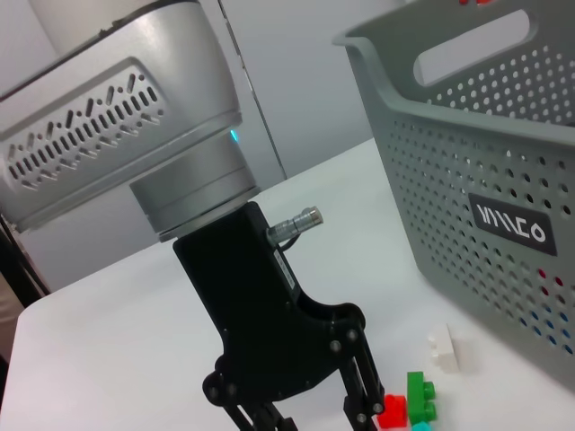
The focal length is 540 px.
Give the depth of the spot at <438, 401> relative to the camera. In inches, please. A rough figure will do. Don't use digits.
Answer:
twelve inches
If you measured from the camera, would the spot at <112, 287> or the spot at <447, 16> be closer?
Answer:
the spot at <447, 16>
What distance is the spot at <108, 287> from the camera at (inches)? A rough figure will do. Don't use digits.
Answer:
twenty-four inches
Tell me the distance from the viewpoint to the spot at <177, 115>. In inches, please. A rough figure will do. Don't use digits.
Answer:
eight inches
Which one's nearer, the spot at <207, 203> or the spot at <124, 197>?
Answer:
the spot at <207, 203>
